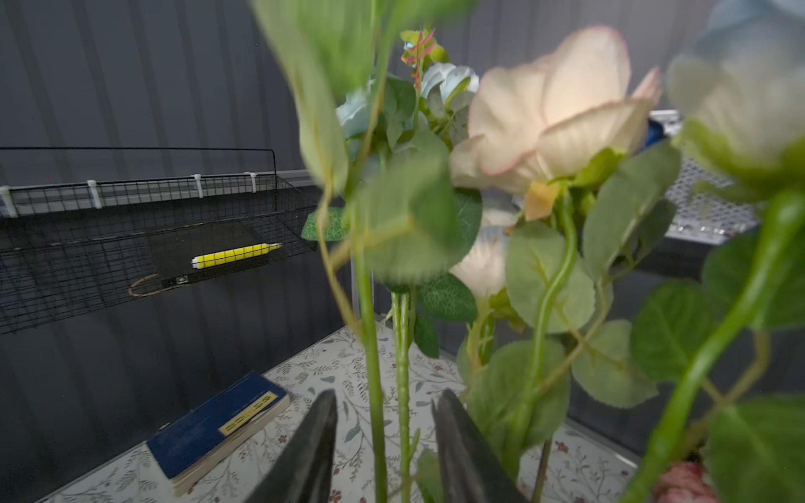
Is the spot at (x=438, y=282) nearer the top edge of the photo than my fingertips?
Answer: Yes.
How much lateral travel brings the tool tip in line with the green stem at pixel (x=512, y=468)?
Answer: Right by 29 millimeters.
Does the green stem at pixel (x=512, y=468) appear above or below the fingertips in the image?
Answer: Below.
